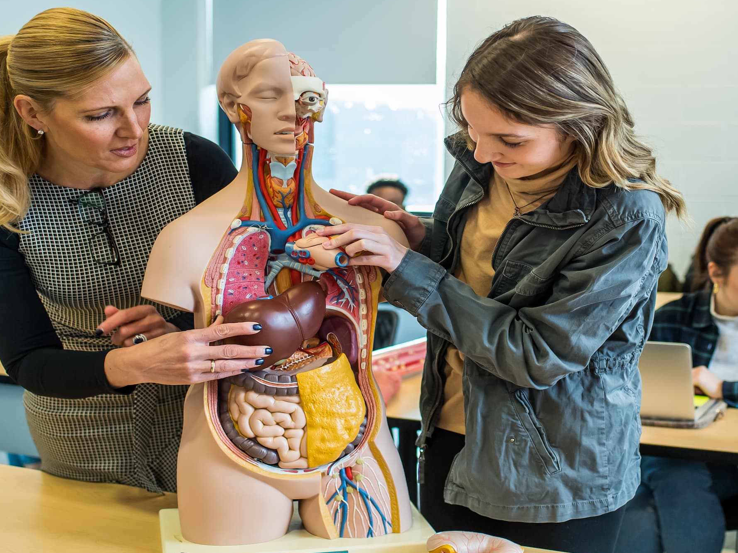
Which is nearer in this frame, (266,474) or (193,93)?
(266,474)

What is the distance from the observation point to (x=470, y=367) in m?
1.35

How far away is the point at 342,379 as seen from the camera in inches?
53.3

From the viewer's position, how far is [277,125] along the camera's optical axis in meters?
1.32

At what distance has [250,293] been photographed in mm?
1341

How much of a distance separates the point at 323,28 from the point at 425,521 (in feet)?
15.4

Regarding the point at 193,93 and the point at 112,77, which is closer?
the point at 112,77

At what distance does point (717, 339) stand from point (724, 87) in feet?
8.80

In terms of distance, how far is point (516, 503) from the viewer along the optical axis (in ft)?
4.39

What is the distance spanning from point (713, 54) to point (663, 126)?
0.46 meters

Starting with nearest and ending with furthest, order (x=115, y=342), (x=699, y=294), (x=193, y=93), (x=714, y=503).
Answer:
(x=115, y=342) → (x=714, y=503) → (x=699, y=294) → (x=193, y=93)

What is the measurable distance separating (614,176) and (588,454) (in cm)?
41

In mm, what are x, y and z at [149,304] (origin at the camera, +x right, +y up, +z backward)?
(-364, -46, -1585)

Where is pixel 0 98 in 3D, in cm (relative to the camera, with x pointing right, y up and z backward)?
(-55, 27, -145)

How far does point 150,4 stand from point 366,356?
5.29m

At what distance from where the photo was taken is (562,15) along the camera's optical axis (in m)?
5.12

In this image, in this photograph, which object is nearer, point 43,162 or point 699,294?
point 43,162

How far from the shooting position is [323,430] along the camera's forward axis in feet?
4.38

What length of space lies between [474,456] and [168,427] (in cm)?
57

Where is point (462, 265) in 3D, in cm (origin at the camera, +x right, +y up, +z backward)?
(15, 2, -143)

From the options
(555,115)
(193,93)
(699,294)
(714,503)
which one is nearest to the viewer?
(555,115)

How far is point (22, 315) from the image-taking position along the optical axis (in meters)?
1.50

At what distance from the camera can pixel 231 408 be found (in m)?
1.32
